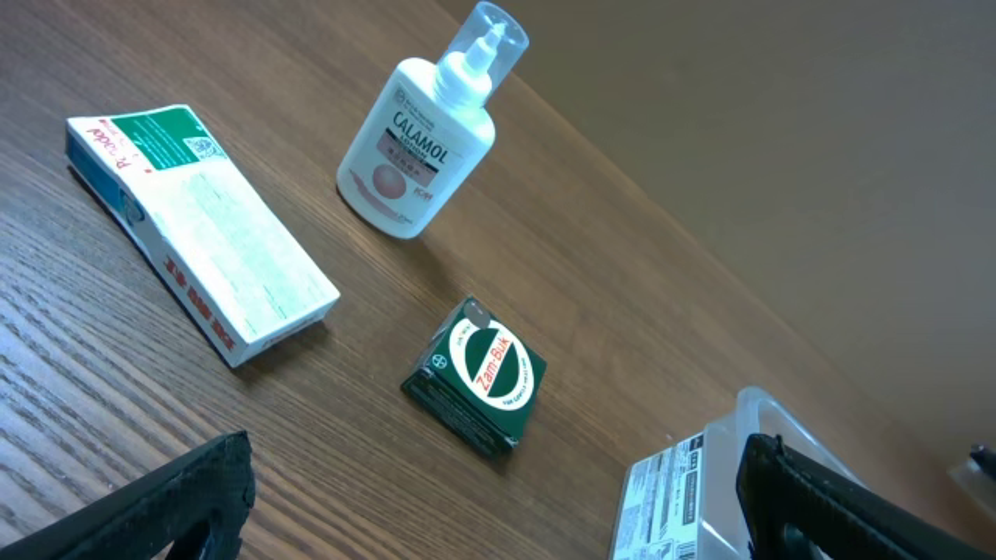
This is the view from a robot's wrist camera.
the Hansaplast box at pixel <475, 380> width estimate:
6.4 centimeters
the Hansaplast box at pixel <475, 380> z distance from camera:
25.2 centimeters
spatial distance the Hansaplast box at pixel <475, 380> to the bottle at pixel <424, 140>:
12.5 centimeters
